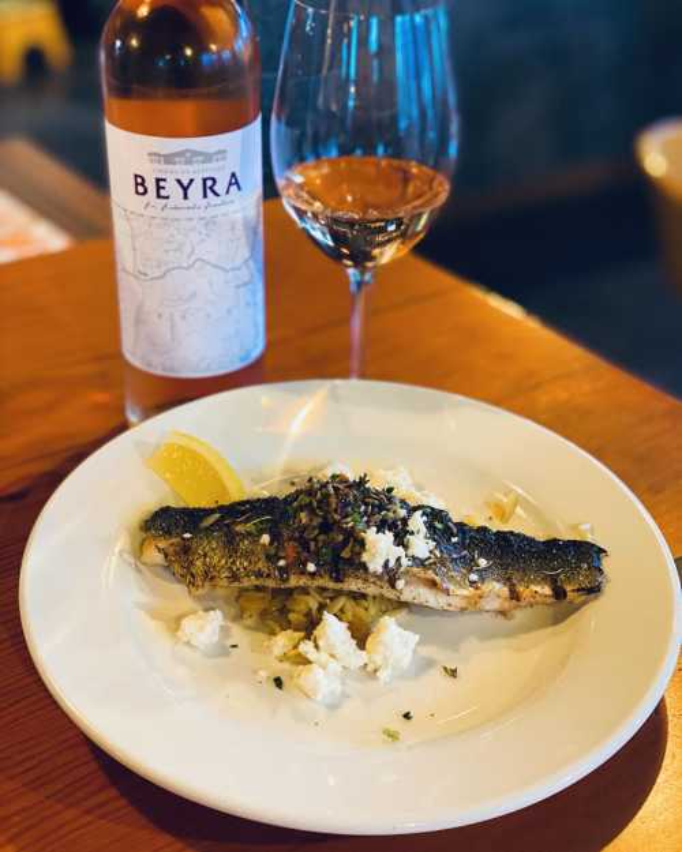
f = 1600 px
From where this photo was taken, how far away is the wine glass stem at <358, 318> in mm? A rough figure will do. Return JSON. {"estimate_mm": 849}
Length of the grilled fish fillet at <341, 541> in mm? A rough figure will do. Return JSON. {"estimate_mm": 195}
How long would the bottle label at <188, 248> be if I held it up to a ruler in mm? A rough figure will do. Return JSON. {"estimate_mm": 113}
